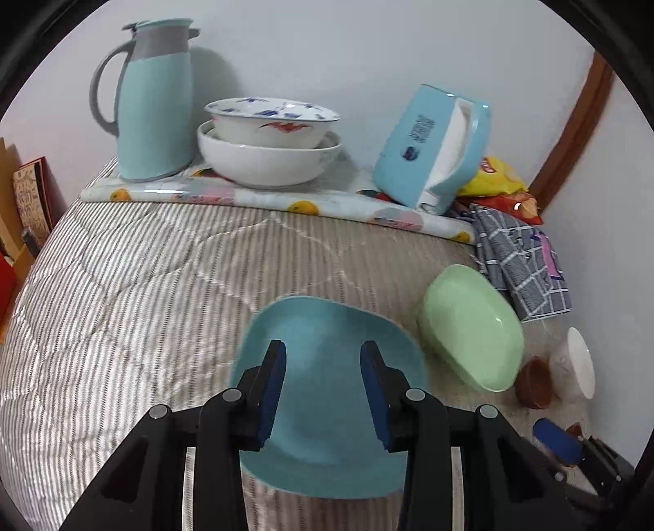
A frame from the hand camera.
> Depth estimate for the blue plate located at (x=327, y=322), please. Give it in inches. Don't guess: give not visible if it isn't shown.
7.9 inches.
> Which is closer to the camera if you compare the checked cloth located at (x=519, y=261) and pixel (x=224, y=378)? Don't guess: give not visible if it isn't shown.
Pixel (x=224, y=378).
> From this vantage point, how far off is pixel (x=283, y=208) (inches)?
11.3 inches.
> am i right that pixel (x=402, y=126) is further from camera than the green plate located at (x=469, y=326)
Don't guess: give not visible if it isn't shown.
Yes.
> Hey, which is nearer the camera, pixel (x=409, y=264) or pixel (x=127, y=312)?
Pixel (x=127, y=312).
